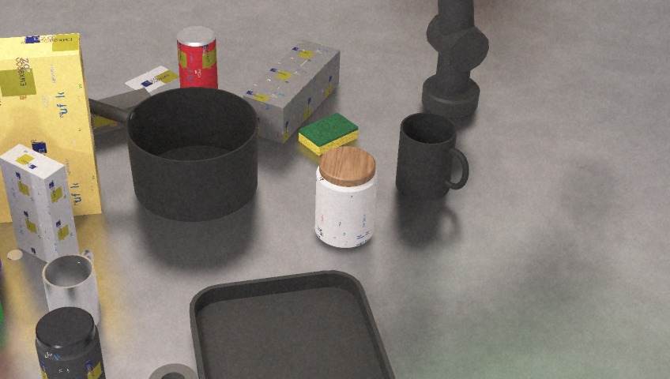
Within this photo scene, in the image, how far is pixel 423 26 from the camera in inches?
79.65

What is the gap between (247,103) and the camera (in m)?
1.58

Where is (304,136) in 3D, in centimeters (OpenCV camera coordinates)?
(-5.0, -8.8, 167.8)

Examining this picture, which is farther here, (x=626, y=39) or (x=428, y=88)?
(x=626, y=39)

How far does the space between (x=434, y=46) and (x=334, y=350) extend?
0.63 meters

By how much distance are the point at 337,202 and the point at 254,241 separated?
0.15 meters

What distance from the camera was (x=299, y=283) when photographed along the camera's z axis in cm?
140.6

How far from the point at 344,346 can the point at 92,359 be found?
0.33 m

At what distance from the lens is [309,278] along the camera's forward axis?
140.4 cm

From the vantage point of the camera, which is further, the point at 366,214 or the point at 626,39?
the point at 626,39

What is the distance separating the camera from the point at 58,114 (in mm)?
1415

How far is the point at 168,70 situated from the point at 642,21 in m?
0.96

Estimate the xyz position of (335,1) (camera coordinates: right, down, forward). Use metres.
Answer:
(0.001, -0.387, 2.092)

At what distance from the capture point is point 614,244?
4.986ft

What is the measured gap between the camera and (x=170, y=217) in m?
1.53

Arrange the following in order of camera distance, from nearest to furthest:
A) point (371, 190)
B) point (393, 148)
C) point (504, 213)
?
point (371, 190) < point (504, 213) < point (393, 148)

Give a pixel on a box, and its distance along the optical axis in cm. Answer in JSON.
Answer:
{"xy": [294, 89], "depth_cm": 169.2}

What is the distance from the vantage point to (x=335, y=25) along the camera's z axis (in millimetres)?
2014
